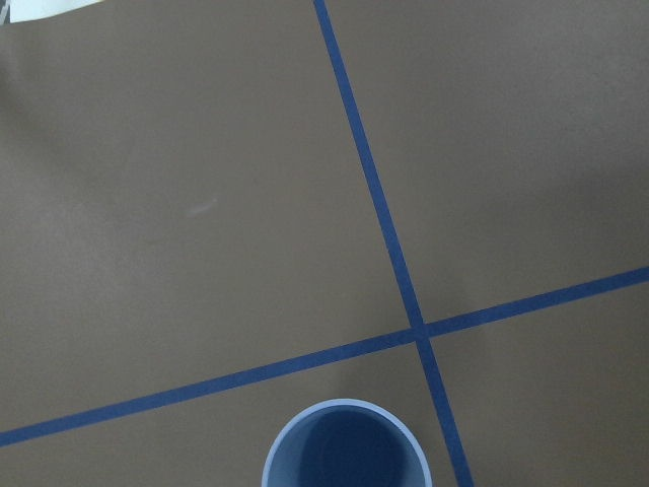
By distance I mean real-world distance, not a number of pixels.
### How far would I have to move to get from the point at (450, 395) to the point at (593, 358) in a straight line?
0.099 m

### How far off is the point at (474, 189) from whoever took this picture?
0.362 m

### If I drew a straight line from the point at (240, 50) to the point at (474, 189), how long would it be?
0.240 m

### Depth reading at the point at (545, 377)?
0.318 m

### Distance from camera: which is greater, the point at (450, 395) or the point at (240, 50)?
the point at (240, 50)

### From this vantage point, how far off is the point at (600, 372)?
0.315 m

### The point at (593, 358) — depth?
0.318 m

